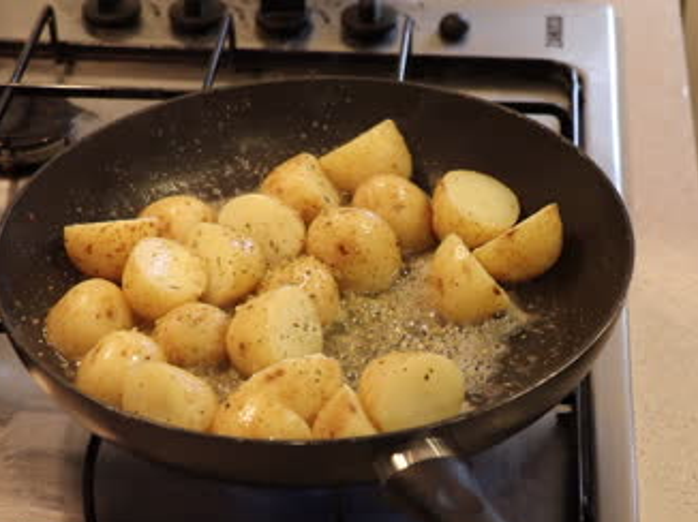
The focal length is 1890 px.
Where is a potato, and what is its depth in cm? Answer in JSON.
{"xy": [296, 384], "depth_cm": 85.3}
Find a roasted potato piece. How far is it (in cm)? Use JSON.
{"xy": [410, 390], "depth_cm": 84.0}
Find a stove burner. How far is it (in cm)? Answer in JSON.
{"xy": [16, 131], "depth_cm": 111.3}
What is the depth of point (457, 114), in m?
1.054
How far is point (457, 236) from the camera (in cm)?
97.7
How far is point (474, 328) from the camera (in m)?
0.951
